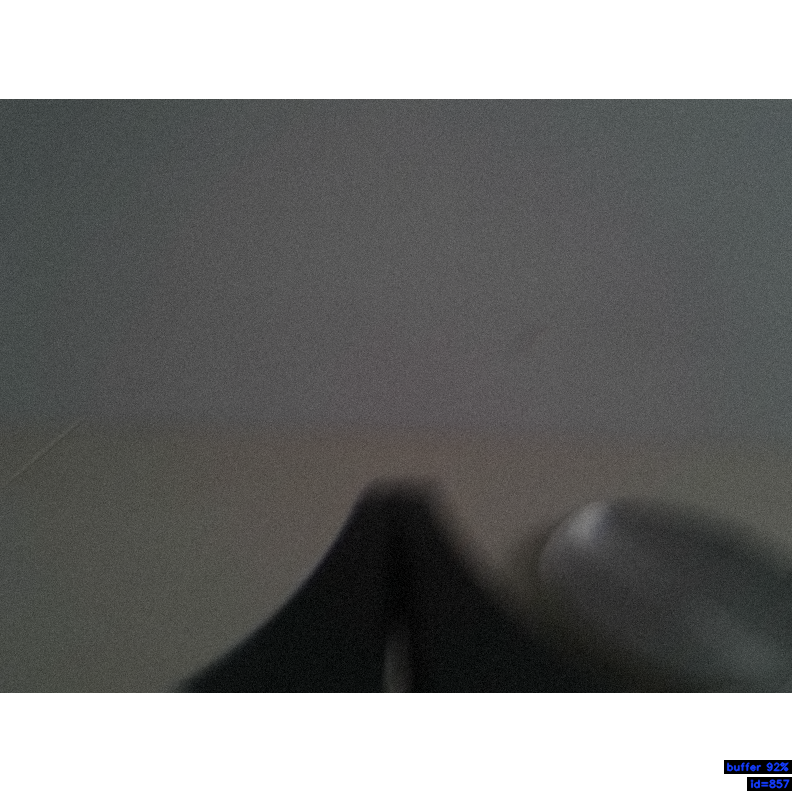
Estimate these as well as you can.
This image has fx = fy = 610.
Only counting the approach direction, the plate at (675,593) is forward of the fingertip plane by 27 cm.
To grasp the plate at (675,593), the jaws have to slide right.
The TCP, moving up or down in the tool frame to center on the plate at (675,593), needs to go 25 cm down.
